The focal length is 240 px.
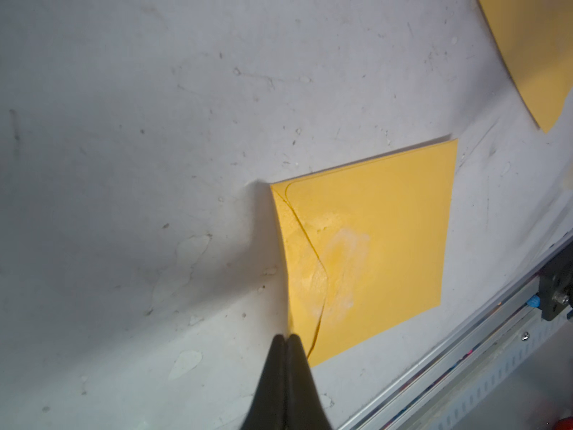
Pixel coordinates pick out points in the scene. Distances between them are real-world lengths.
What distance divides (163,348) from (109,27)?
0.115 m

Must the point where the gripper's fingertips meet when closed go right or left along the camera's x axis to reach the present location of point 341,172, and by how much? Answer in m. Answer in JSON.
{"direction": "right", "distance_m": 0.026}

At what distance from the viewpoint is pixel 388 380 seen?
7.31 inches

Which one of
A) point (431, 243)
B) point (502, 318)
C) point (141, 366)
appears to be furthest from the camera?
point (502, 318)

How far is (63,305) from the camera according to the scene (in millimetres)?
90

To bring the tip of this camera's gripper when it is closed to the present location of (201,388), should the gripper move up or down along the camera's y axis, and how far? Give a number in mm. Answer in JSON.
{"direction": "down", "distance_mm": 33}

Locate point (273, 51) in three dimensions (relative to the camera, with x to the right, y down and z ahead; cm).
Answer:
(-0.5, -5.8, 9.0)

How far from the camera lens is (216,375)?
12.5 cm

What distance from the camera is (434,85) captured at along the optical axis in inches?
4.77

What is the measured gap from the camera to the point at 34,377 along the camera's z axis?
94 mm

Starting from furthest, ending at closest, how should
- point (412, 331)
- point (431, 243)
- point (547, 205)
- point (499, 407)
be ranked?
point (499, 407)
point (547, 205)
point (412, 331)
point (431, 243)

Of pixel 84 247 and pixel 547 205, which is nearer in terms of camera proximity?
pixel 84 247

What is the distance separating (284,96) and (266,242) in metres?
0.059

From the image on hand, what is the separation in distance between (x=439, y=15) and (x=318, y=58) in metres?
0.066

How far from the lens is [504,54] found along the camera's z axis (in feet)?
0.430

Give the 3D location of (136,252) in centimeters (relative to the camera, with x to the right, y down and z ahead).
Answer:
(-5.8, 1.3, 9.4)

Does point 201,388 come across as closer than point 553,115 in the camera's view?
Yes

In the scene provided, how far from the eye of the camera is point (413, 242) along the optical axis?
0.148 m

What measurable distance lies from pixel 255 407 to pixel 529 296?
1.023ft

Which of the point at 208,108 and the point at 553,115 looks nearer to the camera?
the point at 208,108

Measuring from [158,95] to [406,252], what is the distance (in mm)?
147

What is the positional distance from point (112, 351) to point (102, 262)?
39 mm

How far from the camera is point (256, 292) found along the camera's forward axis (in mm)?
119

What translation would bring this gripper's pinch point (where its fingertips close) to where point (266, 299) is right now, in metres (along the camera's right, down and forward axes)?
(-0.011, -0.010, 0.026)

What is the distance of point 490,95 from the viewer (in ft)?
0.451

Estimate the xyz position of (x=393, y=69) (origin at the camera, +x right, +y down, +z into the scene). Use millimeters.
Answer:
(49, -63, 110)

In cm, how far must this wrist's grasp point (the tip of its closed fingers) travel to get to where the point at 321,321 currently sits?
4.6
